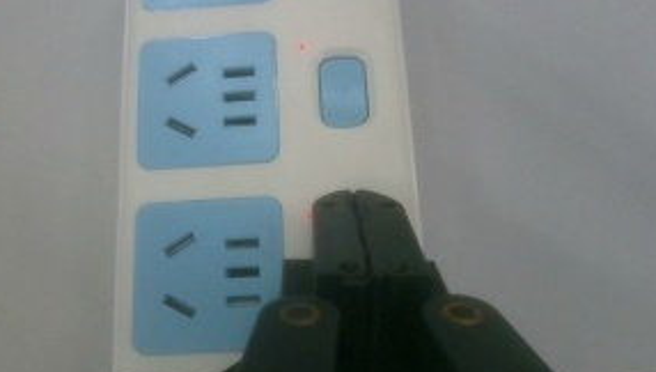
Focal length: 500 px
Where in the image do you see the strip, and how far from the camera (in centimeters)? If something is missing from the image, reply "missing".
(267, 155), 12 centimeters

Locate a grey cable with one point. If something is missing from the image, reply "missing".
missing

